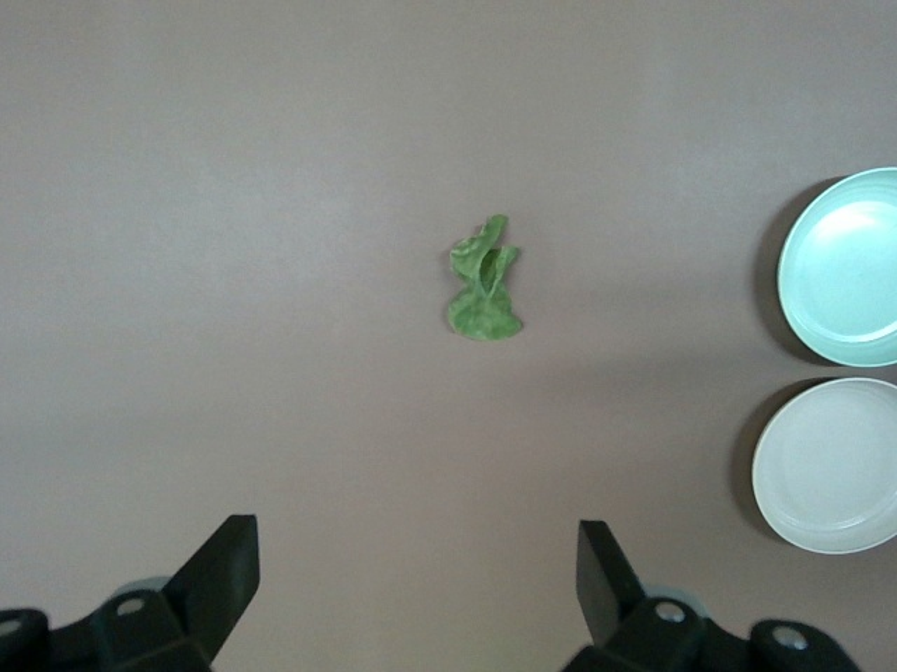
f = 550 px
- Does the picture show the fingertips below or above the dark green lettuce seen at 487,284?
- Below
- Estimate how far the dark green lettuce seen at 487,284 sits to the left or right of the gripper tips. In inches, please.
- Right: 1.7 in
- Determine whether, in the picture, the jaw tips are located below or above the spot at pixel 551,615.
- Above
